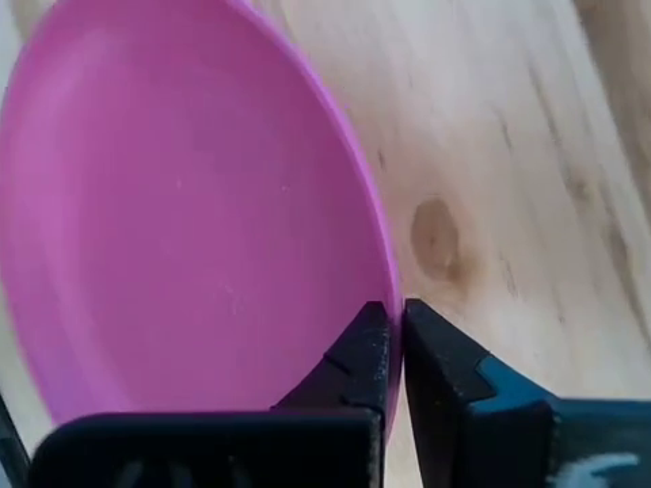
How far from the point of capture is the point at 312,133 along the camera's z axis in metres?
0.117

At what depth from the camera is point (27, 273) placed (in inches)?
5.56

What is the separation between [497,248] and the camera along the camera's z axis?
15.0cm

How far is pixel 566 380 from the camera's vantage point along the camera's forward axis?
0.149 meters

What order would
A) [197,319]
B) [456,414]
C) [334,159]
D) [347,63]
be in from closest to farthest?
1. [456,414]
2. [334,159]
3. [197,319]
4. [347,63]

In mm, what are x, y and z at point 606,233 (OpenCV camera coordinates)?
(92, -3, 137)

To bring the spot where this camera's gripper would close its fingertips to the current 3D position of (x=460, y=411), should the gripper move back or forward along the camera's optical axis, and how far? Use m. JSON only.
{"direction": "back", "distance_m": 0.047}

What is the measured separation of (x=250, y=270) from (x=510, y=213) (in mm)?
89

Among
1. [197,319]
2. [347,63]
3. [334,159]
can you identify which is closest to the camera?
[334,159]

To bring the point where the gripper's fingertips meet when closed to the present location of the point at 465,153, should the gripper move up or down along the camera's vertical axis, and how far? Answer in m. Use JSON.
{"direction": "up", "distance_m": 0.050}

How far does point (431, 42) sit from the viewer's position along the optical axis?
0.479 feet

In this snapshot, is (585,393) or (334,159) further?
(585,393)

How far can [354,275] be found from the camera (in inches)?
4.55

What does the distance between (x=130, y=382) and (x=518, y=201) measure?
14.1cm

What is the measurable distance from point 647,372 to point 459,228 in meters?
0.079

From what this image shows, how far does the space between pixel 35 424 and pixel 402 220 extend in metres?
0.227

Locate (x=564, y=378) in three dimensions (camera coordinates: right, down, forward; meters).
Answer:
(0.085, 0.048, 0.149)

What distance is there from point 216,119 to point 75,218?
0.180 feet

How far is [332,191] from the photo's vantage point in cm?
11.7

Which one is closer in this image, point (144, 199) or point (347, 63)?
point (144, 199)

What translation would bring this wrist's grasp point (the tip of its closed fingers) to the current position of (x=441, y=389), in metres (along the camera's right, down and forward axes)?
(0.001, 0.004, -0.039)

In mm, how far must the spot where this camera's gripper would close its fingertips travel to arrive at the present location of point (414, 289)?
56

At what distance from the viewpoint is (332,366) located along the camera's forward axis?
0.232 ft

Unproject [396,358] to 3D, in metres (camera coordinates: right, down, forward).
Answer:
(0.015, 0.024, 0.091)

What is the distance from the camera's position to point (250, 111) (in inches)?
4.83

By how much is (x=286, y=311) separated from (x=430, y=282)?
0.195 feet

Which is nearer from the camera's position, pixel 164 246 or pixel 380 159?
pixel 164 246
